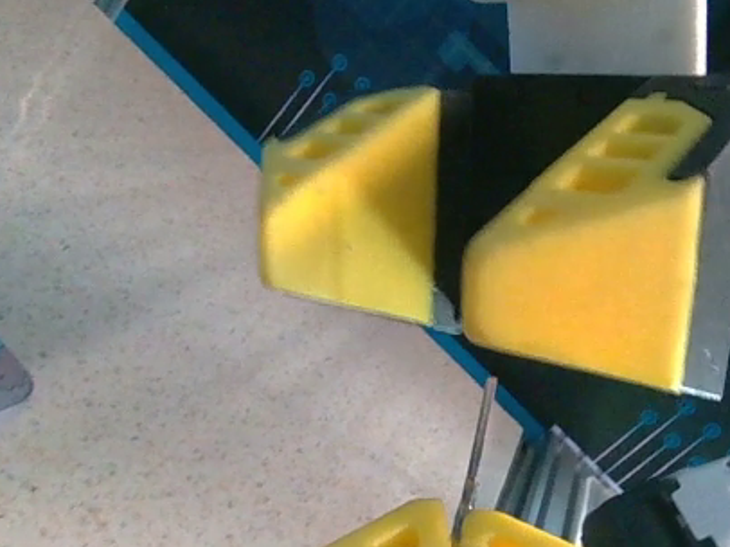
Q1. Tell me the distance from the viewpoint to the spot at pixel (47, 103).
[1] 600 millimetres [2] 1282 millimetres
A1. 1

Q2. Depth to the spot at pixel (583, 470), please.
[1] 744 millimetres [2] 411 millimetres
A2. 1

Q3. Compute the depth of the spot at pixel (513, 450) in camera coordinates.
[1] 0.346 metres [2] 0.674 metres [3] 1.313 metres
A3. 2

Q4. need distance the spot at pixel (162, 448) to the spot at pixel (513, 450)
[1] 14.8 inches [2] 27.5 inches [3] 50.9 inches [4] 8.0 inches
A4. 1

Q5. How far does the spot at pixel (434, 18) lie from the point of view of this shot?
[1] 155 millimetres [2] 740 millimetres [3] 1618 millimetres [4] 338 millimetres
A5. 2

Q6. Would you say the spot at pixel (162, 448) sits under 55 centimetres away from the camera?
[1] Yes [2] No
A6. 1

